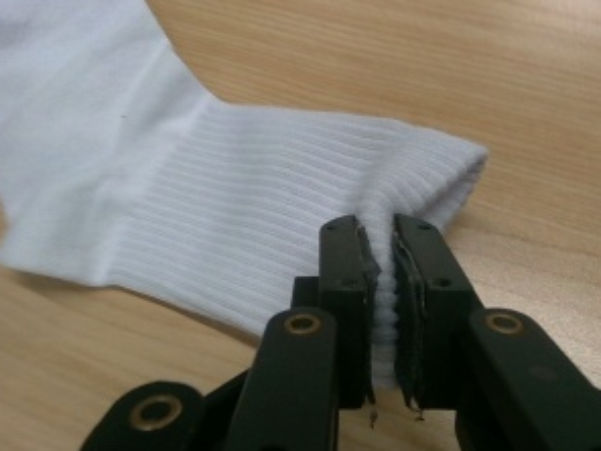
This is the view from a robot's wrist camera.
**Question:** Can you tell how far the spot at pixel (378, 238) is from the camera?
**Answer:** 9.9cm

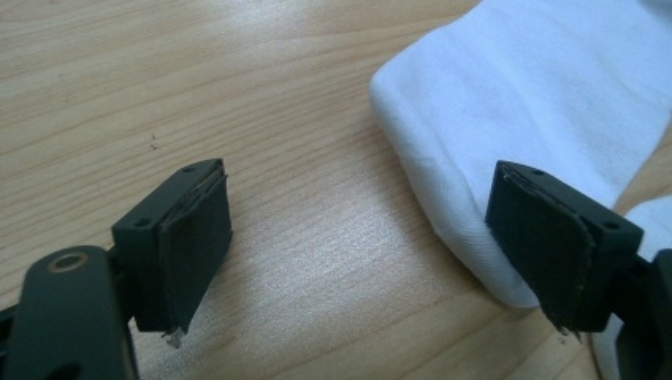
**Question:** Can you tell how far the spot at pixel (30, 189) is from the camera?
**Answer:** 10.6cm

